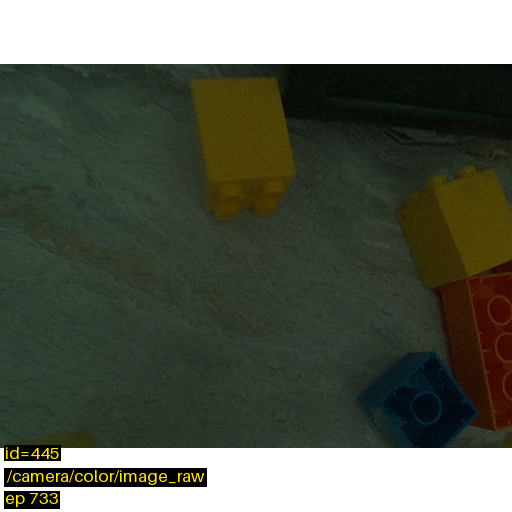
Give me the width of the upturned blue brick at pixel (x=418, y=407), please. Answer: Something like 4 centimetres.
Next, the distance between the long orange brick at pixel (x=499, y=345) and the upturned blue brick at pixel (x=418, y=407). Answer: I get 5 centimetres.
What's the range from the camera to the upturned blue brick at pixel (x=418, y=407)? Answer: Approximately 16 centimetres.
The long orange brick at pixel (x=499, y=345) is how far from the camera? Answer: Looks like 17 centimetres.
